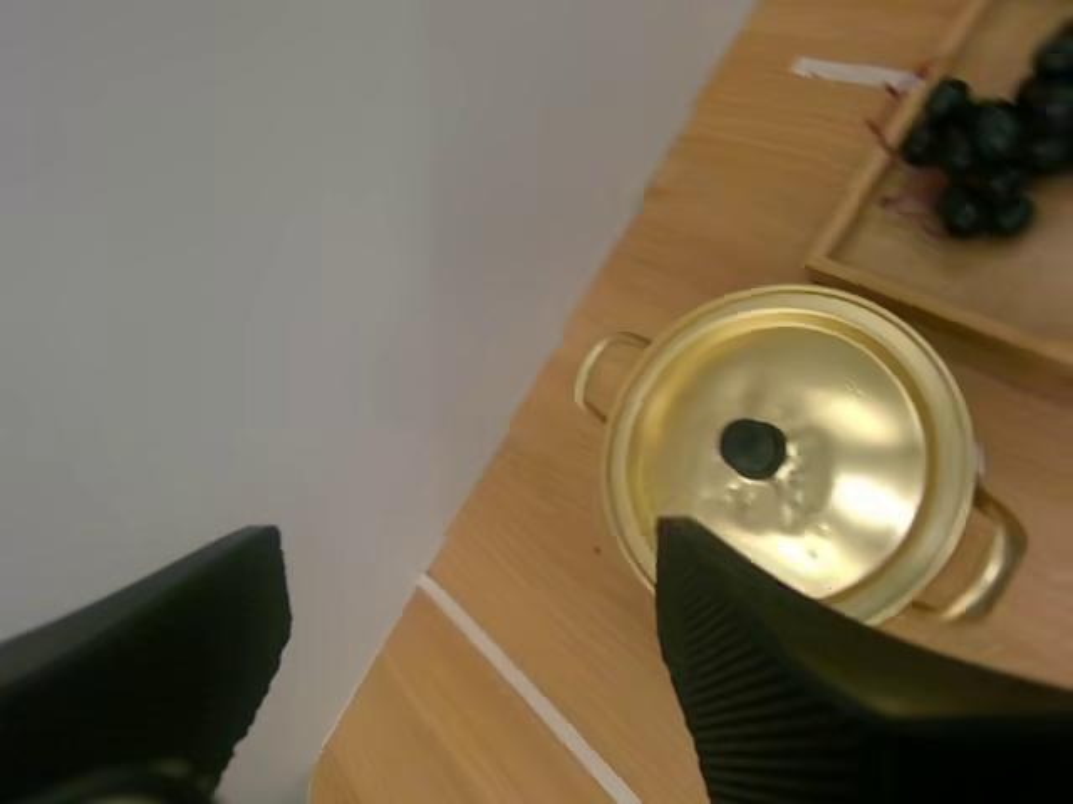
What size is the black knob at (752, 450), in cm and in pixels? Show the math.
Physical span ≈ 2.6 cm
Opposite edges: (752, 419), (752, 478)
Span in the image = 478 − 419 = 59 px
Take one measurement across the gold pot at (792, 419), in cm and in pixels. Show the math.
Physical span ≈ 16.9 cm
Opposite edges: (608, 519), (970, 425)
Span in the image = √((970 − 608)² + (519 − 425)²) = 374 px
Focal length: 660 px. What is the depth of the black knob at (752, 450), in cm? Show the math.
Distance = focal length × physical span ÷ span in the image = 660 × 2.6 ÷ 59 = 29.1 cm
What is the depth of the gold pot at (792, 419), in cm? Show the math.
Distance = focal length × physical span ÷ span in the image = 660 × 16.9 ÷ 374 = 29.8 cm
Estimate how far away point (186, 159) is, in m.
0.270
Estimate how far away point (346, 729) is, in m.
0.514
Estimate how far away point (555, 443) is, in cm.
46.6
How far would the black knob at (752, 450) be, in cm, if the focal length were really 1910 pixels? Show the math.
Distance = focal length × physical span ÷ span in the image = 1910 × 2.6 ÷ 59 = 84.2 cm
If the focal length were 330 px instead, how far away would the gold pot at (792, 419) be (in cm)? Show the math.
Distance = focal length × physical span ÷ span in the image = 330 × 16.9 ÷ 374 = 14.9 cm
